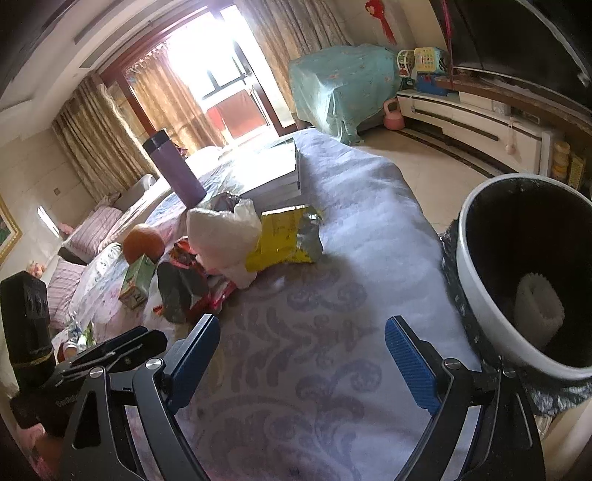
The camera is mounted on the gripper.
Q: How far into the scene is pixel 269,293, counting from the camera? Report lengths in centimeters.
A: 19.6 cm.
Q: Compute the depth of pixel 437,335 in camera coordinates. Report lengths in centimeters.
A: 11.4 cm.
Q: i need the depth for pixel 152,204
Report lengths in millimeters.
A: 1470 mm.
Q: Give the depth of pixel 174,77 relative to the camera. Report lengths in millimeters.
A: 2296 mm.
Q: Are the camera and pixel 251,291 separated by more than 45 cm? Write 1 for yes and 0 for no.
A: 0
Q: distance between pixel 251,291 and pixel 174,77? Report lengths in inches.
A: 155.5 in.
